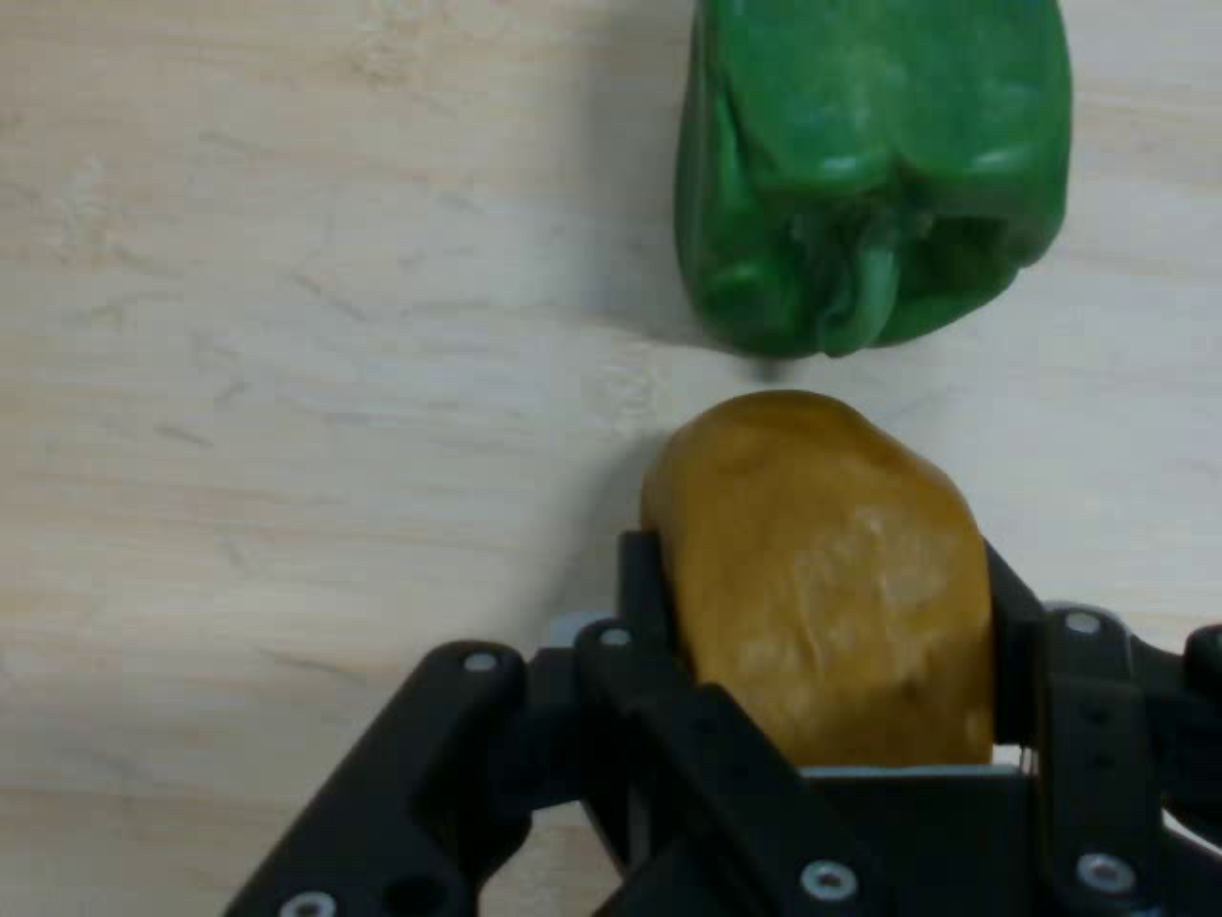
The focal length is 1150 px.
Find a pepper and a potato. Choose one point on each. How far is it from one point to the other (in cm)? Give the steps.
Pepper: at (871, 163), depth ≈ 15.3 cm
Potato: at (831, 572), depth ≈ 15.7 cm
Gap across the image ≈ 5.5 cm
Depth gap = 15.7 - 15.3 = 0.4 cm
Total distance = √(gap across the image² + depth gap²) = √(5.5² + 0.4²) = 5.5 cm
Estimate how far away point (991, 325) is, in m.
0.212
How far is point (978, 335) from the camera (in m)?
0.211
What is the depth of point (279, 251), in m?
0.208
